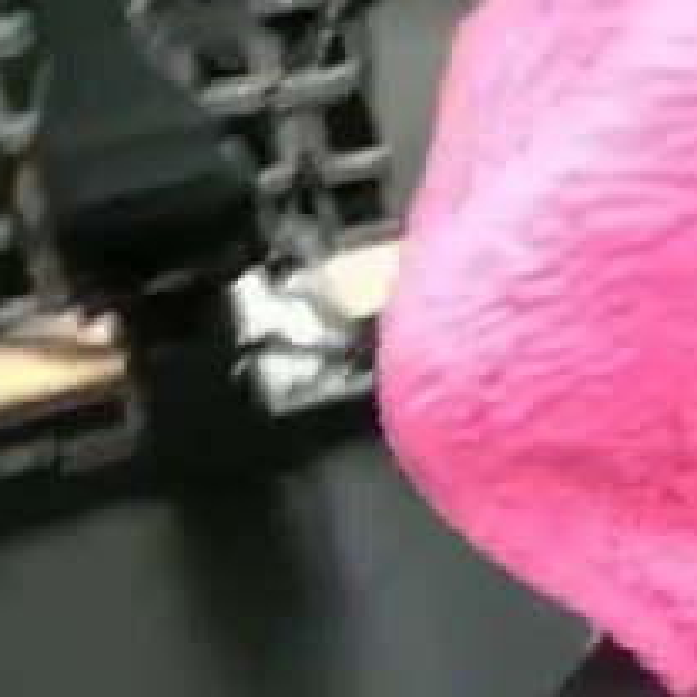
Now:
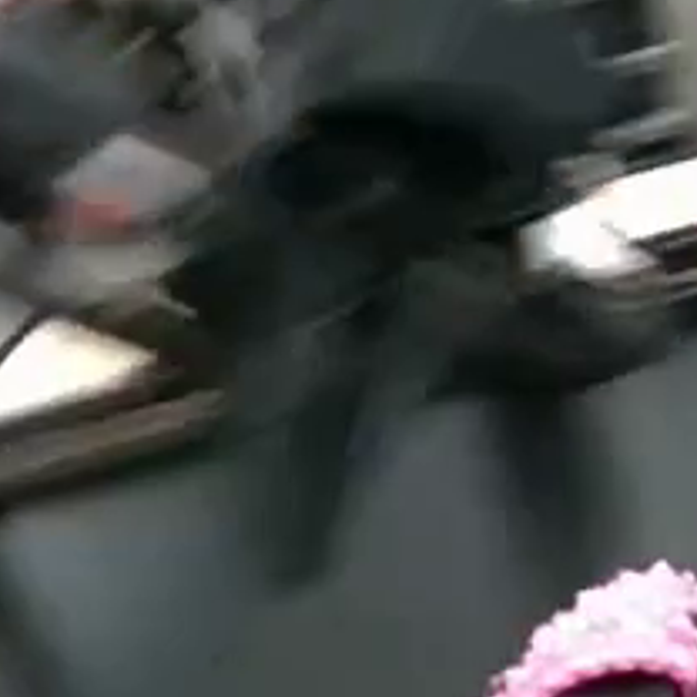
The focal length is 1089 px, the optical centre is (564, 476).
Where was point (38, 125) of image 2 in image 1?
moved
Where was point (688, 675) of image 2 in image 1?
on the gripper
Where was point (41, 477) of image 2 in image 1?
out of view
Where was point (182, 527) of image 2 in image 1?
out of view
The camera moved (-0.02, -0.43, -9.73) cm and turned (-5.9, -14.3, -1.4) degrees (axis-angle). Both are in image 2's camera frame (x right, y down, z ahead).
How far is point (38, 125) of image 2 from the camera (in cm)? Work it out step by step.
In image 1: it moved, so can't triangulate
Depth by eye ≈ 25.2 cm
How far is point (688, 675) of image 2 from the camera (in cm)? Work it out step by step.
In image 1: it moves with the camera, so can't triangulate
Depth by eye ≈ 8.9 cm
